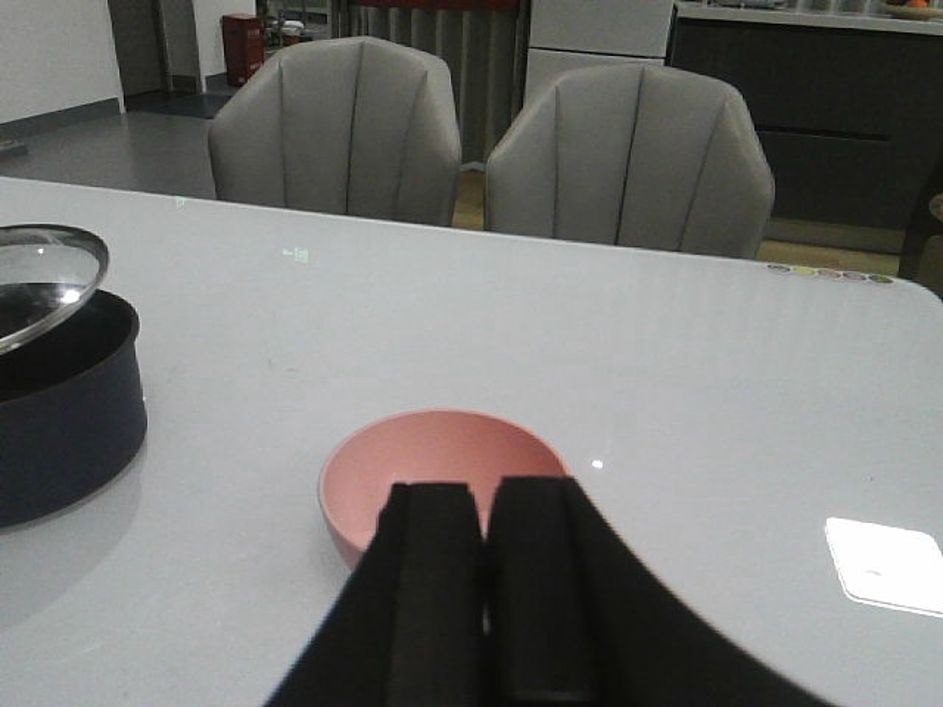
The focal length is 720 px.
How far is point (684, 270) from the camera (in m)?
0.849
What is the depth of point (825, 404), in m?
0.599
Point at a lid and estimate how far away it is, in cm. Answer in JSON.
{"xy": [53, 265], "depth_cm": 51.0}
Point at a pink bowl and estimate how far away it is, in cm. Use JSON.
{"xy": [423, 445], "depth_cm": 44.7}
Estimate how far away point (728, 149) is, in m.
1.215
